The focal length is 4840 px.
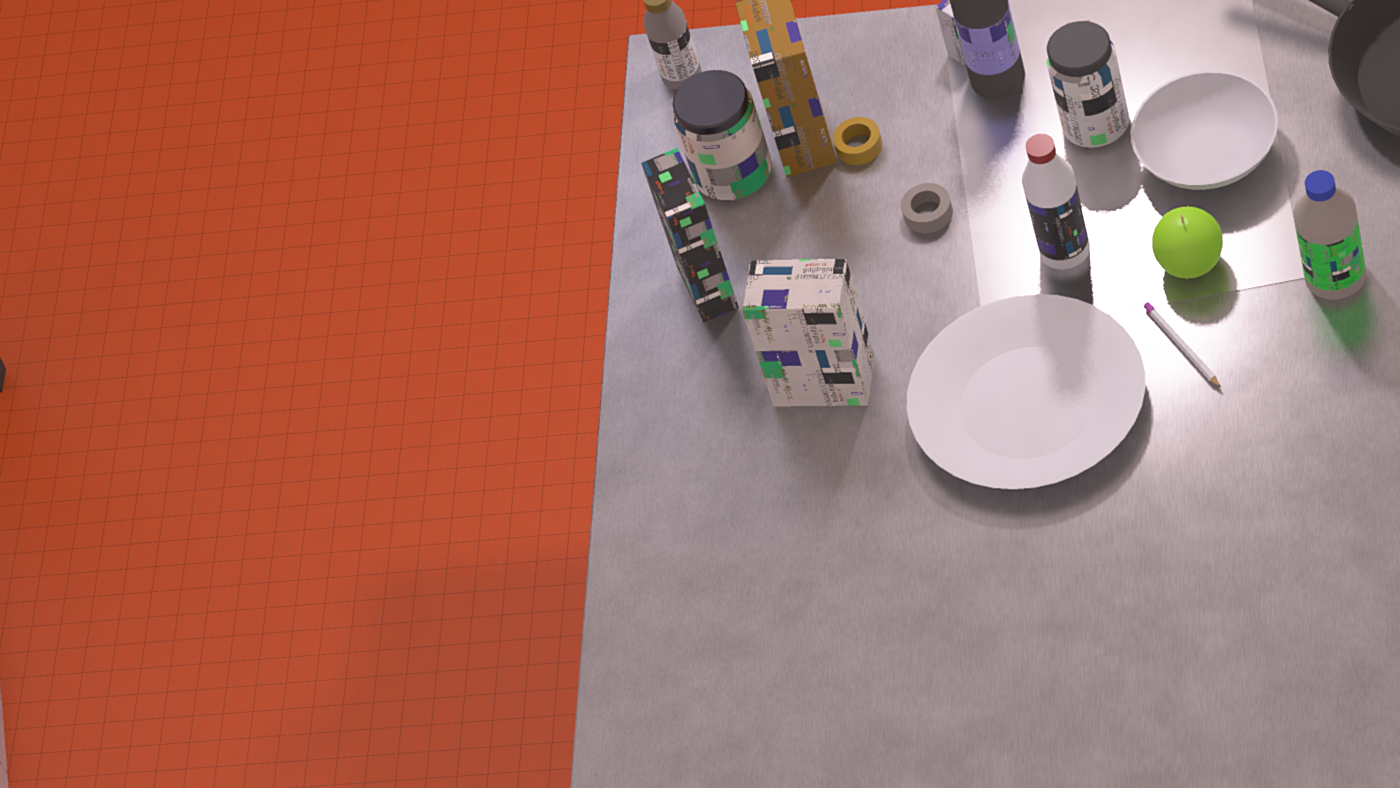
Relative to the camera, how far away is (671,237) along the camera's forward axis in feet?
16.443

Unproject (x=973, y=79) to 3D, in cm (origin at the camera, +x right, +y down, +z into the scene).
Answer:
(29.2, -33.6, 517.3)

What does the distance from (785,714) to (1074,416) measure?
438 mm

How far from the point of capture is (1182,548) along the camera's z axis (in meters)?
4.787

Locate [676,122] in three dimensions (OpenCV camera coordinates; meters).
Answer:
(-0.025, -0.287, 5.113)

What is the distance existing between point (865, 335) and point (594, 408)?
1053 millimetres

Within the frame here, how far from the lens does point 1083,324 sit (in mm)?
4957

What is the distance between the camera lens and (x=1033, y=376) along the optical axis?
4946 millimetres

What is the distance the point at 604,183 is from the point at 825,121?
108.0 centimetres

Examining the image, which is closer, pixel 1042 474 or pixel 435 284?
pixel 1042 474

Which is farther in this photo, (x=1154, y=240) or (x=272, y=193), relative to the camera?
(x=272, y=193)

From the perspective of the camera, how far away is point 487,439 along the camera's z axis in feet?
19.610

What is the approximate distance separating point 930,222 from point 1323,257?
438 millimetres

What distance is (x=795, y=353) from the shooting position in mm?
4916

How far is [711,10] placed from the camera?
632.5 cm

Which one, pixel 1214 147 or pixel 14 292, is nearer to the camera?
pixel 1214 147

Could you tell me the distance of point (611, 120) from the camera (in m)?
6.247
